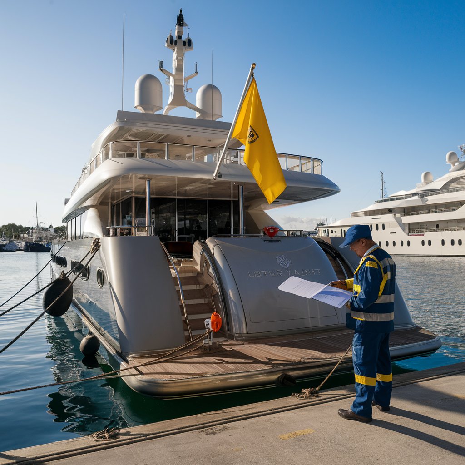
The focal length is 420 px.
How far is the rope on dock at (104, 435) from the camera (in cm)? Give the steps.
Opposite edges: (88, 436), (119, 432)
Real size ≈ 29.7 cm
Size in pixels = sqrt((119 - 88)^2 + (436 - 432)^2) = 31 px
Distance from the camera = focal length * real size / size in pixels = 420 * 29.7 / 31 = 402.4 cm
